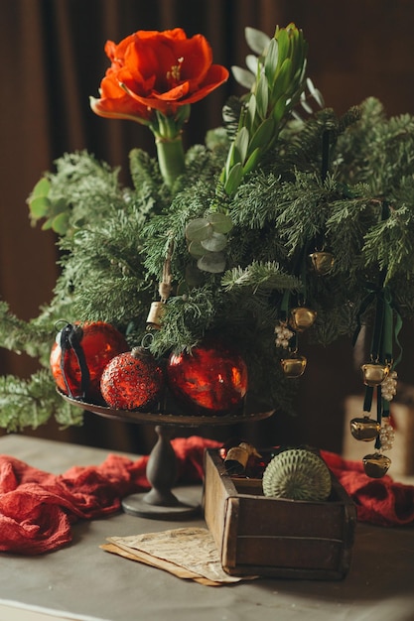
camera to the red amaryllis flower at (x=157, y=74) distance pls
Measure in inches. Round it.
Approximately 58 in.
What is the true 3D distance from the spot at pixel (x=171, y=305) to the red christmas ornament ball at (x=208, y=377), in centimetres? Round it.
Approximately 9 cm.
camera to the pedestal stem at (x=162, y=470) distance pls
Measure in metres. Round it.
Approximately 1.52 m.
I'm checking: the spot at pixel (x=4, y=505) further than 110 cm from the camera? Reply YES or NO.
YES.
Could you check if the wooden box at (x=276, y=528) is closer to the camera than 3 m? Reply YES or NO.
YES.
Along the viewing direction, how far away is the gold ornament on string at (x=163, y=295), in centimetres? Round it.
Approximately 138 cm.
